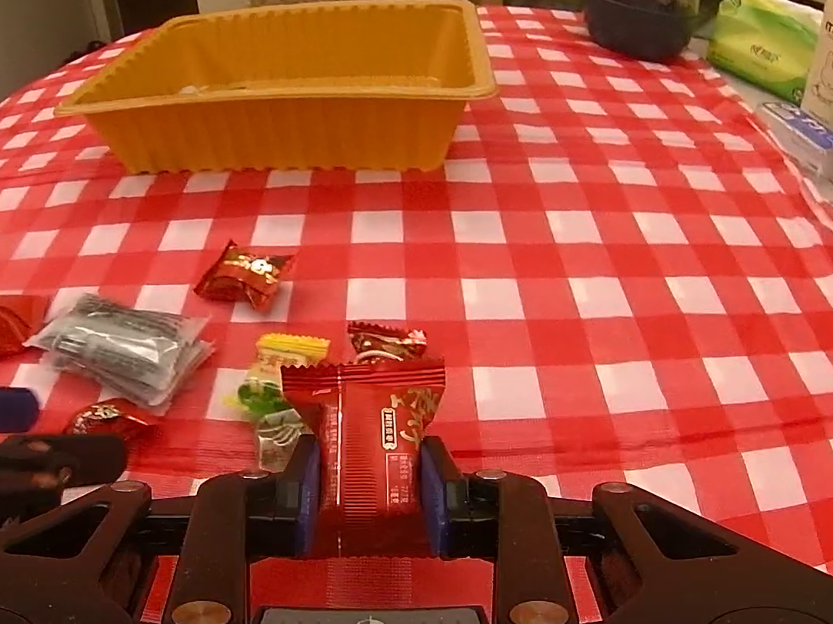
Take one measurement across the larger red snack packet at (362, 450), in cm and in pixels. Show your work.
Physical size ≈ 4.9 cm
Endpoints: (362, 363), (364, 555)
Size in pixels = √((364 − 362)² + (555 − 363)²) = 192 px
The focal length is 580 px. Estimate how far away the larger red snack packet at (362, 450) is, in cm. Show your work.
Depth = focal length × physical size / size in pixels = 580 × 4.9 / 192 = 14.8 cm
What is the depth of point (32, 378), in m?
0.245
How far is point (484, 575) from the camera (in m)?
0.177
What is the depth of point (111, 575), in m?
0.066
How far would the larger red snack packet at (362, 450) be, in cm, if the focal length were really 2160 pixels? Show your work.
Depth = focal length × physical size / size in pixels = 2160 × 4.9 / 192 = 55.1 cm
